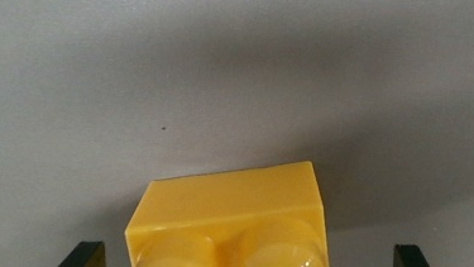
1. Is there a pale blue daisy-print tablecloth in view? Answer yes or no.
no
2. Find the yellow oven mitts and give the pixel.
not visible
3. Do you see a yellow block anywhere? Answer yes or no.
yes
